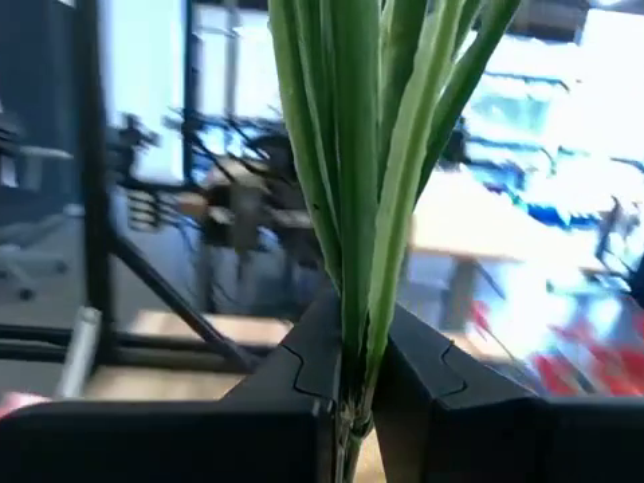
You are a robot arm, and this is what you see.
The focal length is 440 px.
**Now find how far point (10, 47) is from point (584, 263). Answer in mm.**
3426

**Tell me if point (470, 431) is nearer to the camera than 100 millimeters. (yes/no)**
Yes.

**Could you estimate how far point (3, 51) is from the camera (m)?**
2.671

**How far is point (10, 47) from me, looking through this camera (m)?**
2.726

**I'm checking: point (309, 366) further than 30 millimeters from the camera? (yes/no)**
Yes.

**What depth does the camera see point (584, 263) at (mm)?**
1495

